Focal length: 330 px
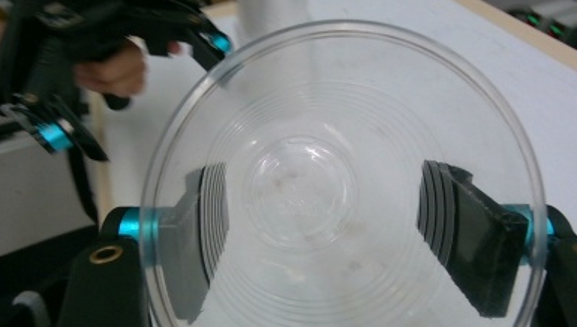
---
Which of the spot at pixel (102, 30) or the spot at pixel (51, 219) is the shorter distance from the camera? spot at pixel (102, 30)
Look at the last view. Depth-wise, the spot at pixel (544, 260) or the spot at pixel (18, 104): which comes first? spot at pixel (544, 260)
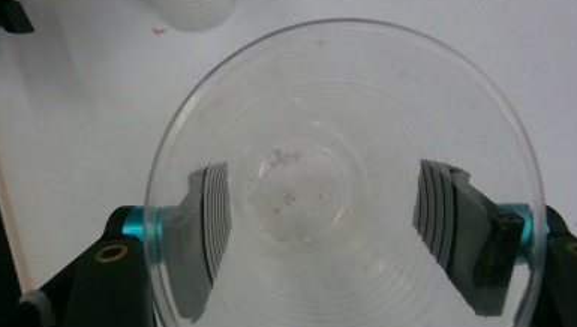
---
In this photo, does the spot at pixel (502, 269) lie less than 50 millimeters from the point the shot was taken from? No
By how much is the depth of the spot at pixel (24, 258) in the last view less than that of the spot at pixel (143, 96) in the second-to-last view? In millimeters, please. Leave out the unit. 176
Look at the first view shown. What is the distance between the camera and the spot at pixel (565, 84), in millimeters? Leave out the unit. 348
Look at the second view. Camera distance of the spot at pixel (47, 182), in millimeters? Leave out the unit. 226
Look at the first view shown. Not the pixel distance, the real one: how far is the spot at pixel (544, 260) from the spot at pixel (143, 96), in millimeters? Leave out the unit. 398
